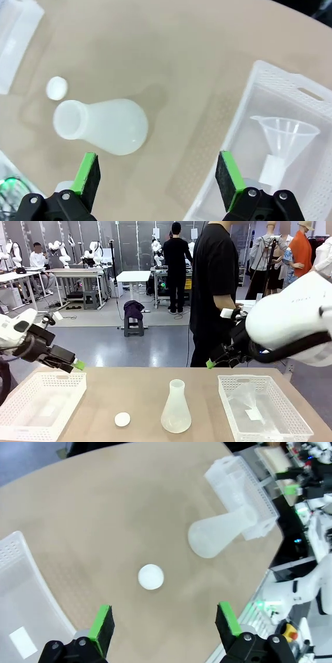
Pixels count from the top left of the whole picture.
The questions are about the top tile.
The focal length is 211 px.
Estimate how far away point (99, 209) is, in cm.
38.2
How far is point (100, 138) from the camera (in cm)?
27.1
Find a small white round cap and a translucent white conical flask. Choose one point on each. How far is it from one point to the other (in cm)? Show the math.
Small white round cap: at (57, 87), depth ~ 44.8 cm
Translucent white conical flask: at (106, 125), depth ~ 27.3 cm
Difference across the image ~ 16.9 cm
Depth difference = 44.8 - 27.3 = 17.5 cm
Distance = sqrt(difference across the image**2 + depth difference**2) = sqrt(16.9**2 + 17.5**2) = 24.3 cm
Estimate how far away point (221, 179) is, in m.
0.12
